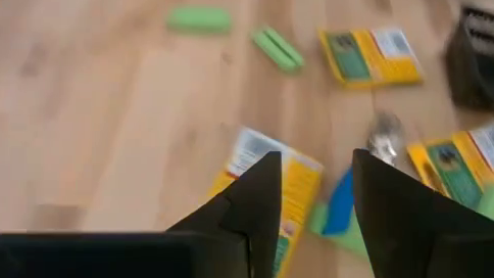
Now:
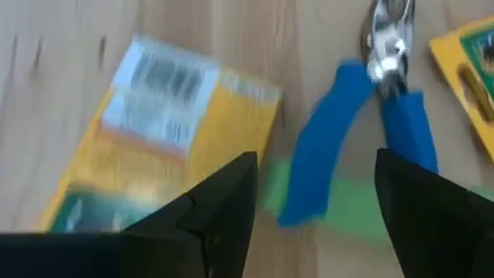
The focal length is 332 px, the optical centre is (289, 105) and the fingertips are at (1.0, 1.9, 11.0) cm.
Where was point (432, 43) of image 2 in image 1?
[408, 147]
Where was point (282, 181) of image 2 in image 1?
[322, 216]
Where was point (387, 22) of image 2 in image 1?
[382, 133]
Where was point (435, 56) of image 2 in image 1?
[410, 155]
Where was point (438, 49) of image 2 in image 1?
[412, 151]
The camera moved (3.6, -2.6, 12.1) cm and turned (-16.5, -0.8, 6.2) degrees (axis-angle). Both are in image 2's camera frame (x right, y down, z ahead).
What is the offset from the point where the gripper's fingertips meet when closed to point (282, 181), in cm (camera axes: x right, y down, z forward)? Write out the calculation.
Match in image 1: (322, 216)
Lens distortion: small
Corrected for the turn = (322, 216) rotated by (16.5, 0.8, -6.2) degrees = (331, 113)
Parallax in y = 113 - 181 = -68 px
Pixels from centre = 113 - 105 = 8 px
Depth = (focal length * move down - pixels from centre * move ahead) / parallax = (332 * (-2.6) - 8 * 12.1) / (-68) = (-863.2 - 96.8) / (-68) = -960 / (-68) = 14.1 cm
Right of the camera = (x - centre x) * depth / focal length = (282 - 289) * 14.1 / 332 = -0.3 cm
Down from the camera = (y - centre y) * depth / focal length = (181 - 105) * 14.1 / 332 = 3.2 cm
From the fingertips = (right, down, depth) - fingertips = (-0.3, 3.2, 14.1) - (1.0, 1.9, 11.0) = (-1.3, 1.3, 3.1) cm
Is that point where the fingertips would close? no
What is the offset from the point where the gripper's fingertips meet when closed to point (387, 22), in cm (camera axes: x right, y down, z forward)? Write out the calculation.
Match in image 1: (382, 133)
Lens distortion: small
Corrected for the turn = (382, 133) rotated by (16.5, 0.8, -6.2) degrees = (386, 26)
Parallax in y = 26 - 22 = 4 px, too small to triangulate
Estimated depth ≈ 17.2 cm
Right of the camera = (x - centre x) * depth / focal length = (387 - 289) * 17.2 / 332 = 5.1 cm
Down from the camera = (y - centre y) * depth / focal length = (22 - 105) * 17.2 / 332 = -4.3 cm
From the fingertips = (right, down, depth) - fingertips = (5.1, -4.3, 17.2) - (1.0, 1.9, 11.0) = (4.1, -6.2, 6.2) cm
Is that point where the fingertips would close? no
